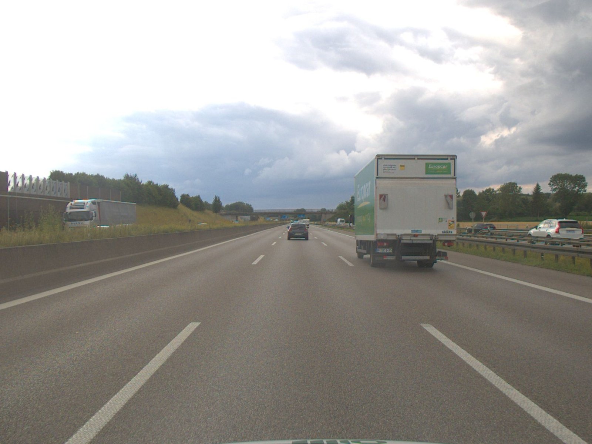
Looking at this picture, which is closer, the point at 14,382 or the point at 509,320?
the point at 14,382

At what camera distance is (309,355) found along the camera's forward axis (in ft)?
22.7

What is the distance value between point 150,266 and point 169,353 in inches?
516

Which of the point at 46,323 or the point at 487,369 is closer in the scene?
the point at 487,369

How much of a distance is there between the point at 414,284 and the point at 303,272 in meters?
4.02

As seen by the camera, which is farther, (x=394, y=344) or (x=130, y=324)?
(x=130, y=324)

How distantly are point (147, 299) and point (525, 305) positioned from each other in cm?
720

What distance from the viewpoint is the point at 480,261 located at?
23455 millimetres

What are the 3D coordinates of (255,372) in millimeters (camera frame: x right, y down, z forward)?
(-407, 1454, 6078)

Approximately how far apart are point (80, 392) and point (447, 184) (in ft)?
45.0

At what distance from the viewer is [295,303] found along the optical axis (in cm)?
1124

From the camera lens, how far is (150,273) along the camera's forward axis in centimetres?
1755

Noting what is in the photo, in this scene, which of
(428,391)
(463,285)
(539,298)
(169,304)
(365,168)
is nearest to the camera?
(428,391)

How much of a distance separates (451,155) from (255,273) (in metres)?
6.62

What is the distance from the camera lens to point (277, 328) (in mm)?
8629

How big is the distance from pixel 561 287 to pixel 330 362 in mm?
9548

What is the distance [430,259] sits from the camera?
17.3m

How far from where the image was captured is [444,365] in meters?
6.43

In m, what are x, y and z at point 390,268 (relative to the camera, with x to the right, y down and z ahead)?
(3.09, 1.44, 19.48)

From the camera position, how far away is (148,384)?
18.8ft

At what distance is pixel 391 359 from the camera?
6632 millimetres

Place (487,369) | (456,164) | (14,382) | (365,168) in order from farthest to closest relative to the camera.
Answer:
(365,168) > (456,164) > (487,369) > (14,382)

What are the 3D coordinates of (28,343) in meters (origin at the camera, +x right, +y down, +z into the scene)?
(-3.34, 1.45, 7.54)
